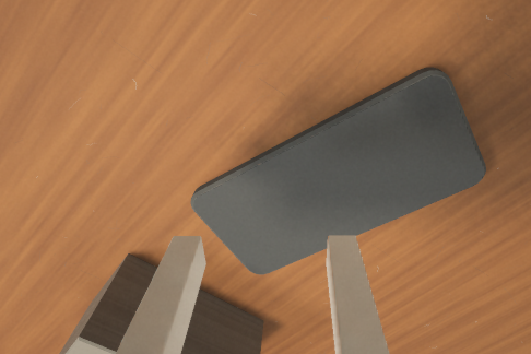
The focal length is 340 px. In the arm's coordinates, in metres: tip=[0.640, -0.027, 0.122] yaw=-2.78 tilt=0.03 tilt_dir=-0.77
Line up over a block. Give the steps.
Block: pixel (205, 352)
Spot straight below the gripper: (275, 165)
Gap right in the picture ≈ -0.040 m
Gap up in the picture ≈ -0.106 m
Picture right, in the arm's axes = (cos(yaw), sin(yaw)) = (cos(-2.78), sin(-2.78)) = (-0.935, -0.354)
Picture up, in the arm's axes = (-sin(yaw), cos(yaw)) = (0.354, -0.935)
Move = gap right × picture right + gap up × picture up = -0.040 × (-0.935, -0.354) + (-0.106) × (0.354, -0.935) = (0.000, 0.113) m
Target = tip + move = (0.640, -0.027) + (0.000, 0.113) = (0.640, 0.086) m
Length of the move = √(0.000² + 0.113²) = 0.113 m
Lined up already (within 0.02 m)? 0.113 ≥ 0.02, so no
